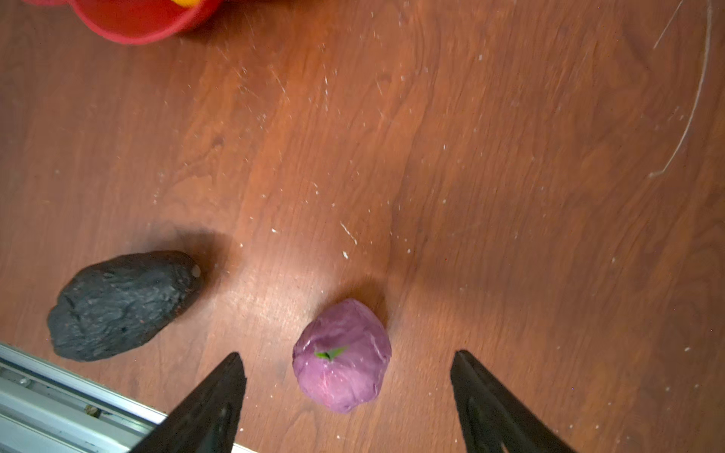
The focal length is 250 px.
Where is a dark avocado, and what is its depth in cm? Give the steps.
Location: (122, 304)
Opposite edges: (110, 259), (139, 346)
Span in the image = √((139 − 110)² + (346 − 259)²) = 92 px
Real span ≈ 5.7 cm
Distance = focal length × real span ÷ span in the image = 250 × 5.7 ÷ 92 = 15.5 cm
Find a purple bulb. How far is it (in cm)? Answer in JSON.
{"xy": [341, 355], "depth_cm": 13.8}
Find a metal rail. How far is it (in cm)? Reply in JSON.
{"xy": [59, 392], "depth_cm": 21.8}
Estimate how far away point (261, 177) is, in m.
0.196
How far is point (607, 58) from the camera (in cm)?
17.5
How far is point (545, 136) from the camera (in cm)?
17.8
